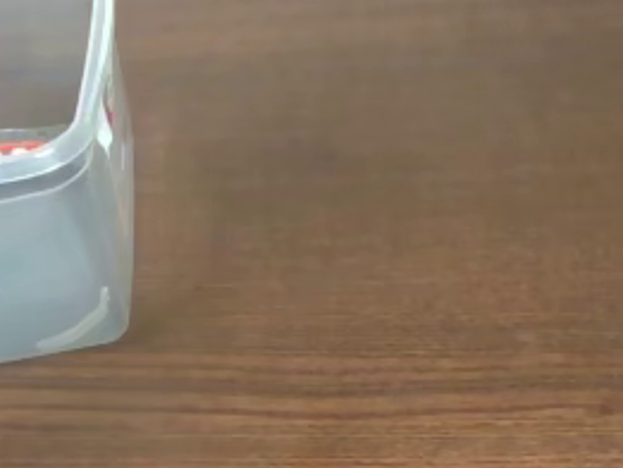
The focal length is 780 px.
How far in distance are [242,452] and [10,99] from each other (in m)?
0.246

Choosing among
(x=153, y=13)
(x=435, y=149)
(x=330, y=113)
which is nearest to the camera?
(x=435, y=149)

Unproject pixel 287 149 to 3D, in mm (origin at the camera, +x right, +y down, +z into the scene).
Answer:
(-12, -43, 400)

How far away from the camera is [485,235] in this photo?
0.340 meters

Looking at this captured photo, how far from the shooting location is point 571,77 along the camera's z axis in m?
0.427

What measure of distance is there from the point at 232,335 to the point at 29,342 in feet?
0.259

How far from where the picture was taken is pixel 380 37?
477 millimetres

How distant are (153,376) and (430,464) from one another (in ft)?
0.361

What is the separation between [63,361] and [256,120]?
0.176 meters

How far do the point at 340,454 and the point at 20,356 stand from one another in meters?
0.135

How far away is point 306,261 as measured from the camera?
1.101ft

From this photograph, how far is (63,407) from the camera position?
28.8cm

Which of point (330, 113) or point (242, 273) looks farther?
point (330, 113)

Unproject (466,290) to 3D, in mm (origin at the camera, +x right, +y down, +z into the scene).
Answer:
(63, 23, 316)

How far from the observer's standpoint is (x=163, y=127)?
0.423m

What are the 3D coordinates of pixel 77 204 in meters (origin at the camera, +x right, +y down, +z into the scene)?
(-0.078, -0.010, 0.258)

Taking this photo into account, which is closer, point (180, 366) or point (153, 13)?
point (180, 366)

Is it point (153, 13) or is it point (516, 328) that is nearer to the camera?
point (516, 328)

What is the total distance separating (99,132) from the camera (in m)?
0.257

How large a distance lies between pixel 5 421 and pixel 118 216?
0.287 feet

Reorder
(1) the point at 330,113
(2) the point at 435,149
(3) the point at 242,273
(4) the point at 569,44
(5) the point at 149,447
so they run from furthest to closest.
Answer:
(4) the point at 569,44, (1) the point at 330,113, (2) the point at 435,149, (3) the point at 242,273, (5) the point at 149,447

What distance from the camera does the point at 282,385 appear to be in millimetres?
286

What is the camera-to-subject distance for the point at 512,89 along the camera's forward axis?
0.422 metres
